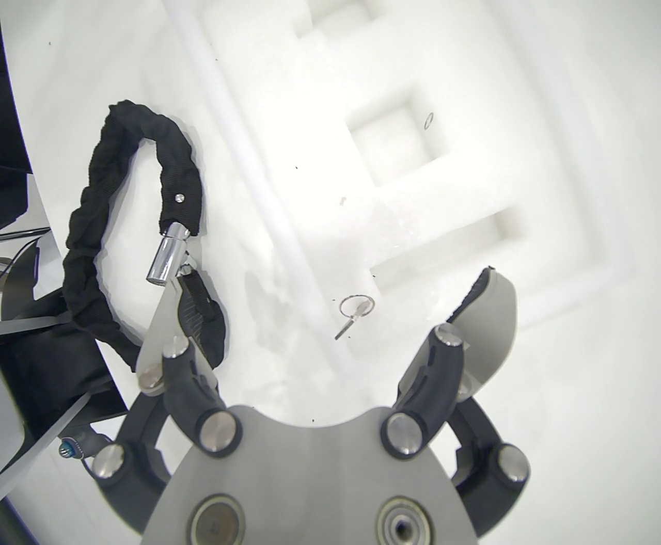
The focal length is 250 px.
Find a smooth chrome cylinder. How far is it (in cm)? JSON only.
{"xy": [165, 254], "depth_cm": 18.0}
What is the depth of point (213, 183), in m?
0.21
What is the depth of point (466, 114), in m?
0.15
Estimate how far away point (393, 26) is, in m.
0.15
